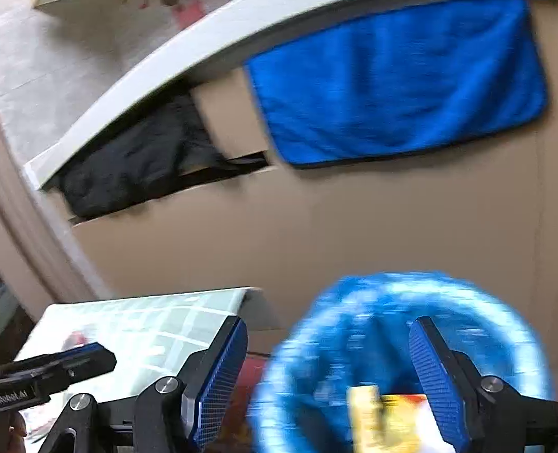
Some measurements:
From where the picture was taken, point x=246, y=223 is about 55.1 centimeters away.
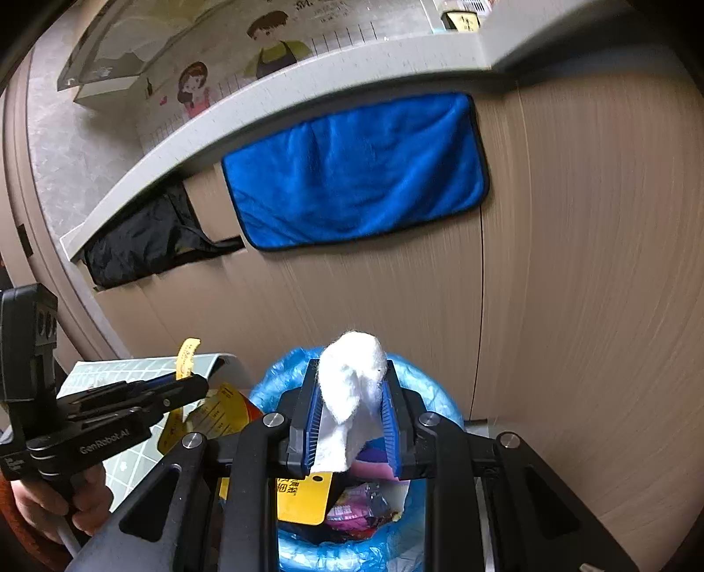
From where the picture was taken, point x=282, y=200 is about 34.3 centimeters away.
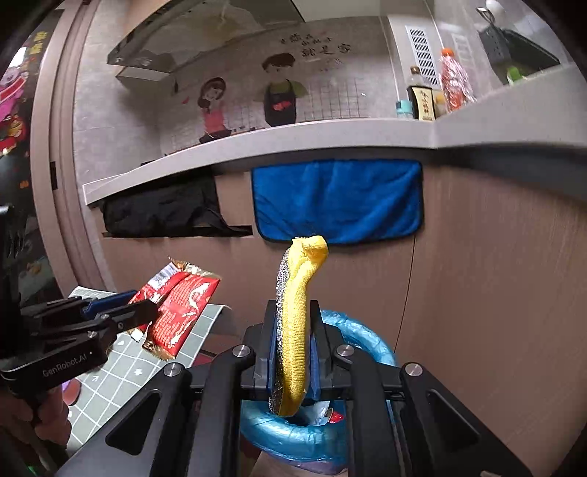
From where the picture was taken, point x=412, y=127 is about 32.1 centimeters away.
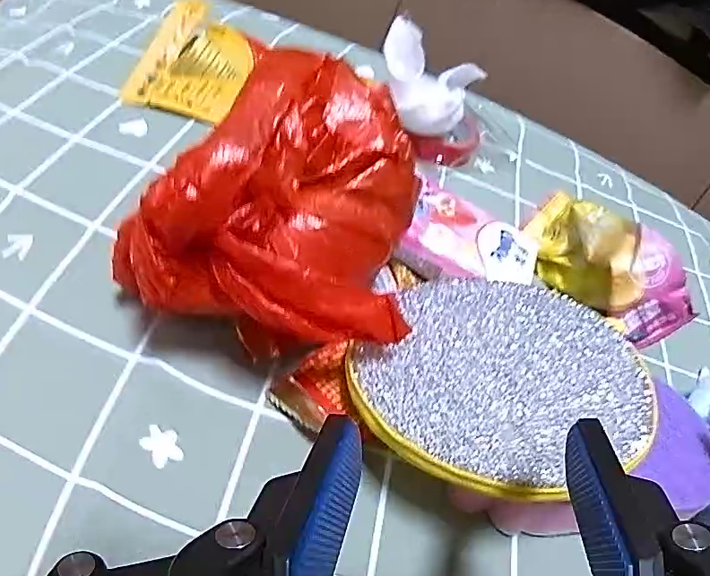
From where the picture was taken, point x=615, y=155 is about 59.3 centimeters away.
